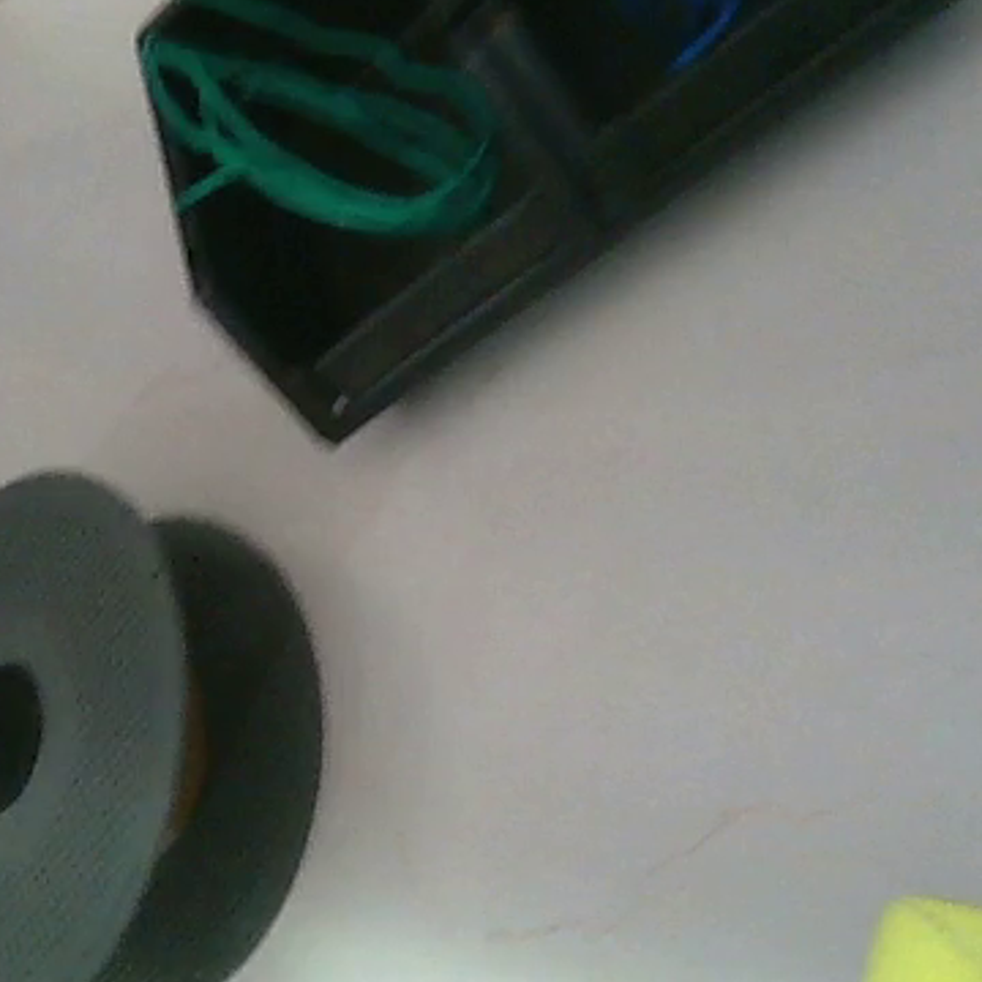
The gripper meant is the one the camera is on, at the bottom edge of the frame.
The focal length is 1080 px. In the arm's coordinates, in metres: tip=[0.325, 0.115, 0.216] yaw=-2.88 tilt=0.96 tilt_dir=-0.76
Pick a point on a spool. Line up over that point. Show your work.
Spool: at (85, 770)
Spot straight below the gripper: (924, 926)
Error right in the picture ≈ -0.230 m
Error up in the picture ≈ 0.045 m
Picture right, in the arm's axes = (cos(yaw), sin(yaw)) = (cos(-2.88), sin(-2.88)) = (-0.966, -0.259)
Picture up, in the arm's axes = (-sin(yaw), cos(yaw)) = (0.259, -0.966)
Move = error right × picture right + error up × picture up = -0.230 × (-0.966, -0.259) + 0.045 × (0.259, -0.966) = (0.234, 0.016) m
Target = tip + move = (0.325, 0.115) + (0.234, 0.016) = (0.559, 0.131) m
Length of the move = √(0.234² + 0.016²) = 0.235 m
Lined up before moving (within 0.02 m)? 0.235 ≥ 0.02, so no
